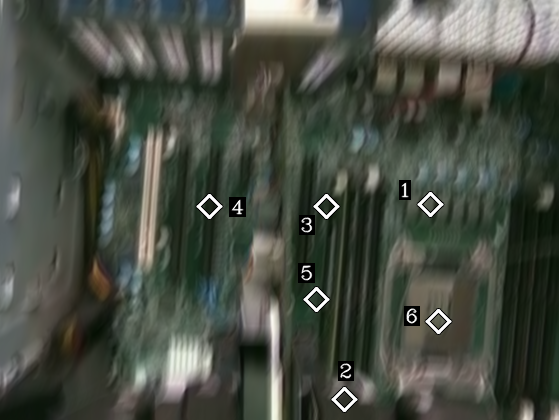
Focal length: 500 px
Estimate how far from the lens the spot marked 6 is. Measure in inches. 13.7 inches
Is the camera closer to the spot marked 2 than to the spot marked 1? Yes
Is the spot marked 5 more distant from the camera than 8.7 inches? Yes
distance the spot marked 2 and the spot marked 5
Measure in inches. 9.1 inches
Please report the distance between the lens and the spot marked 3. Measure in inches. 13.2 inches
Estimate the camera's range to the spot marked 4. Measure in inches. 12.5 inches
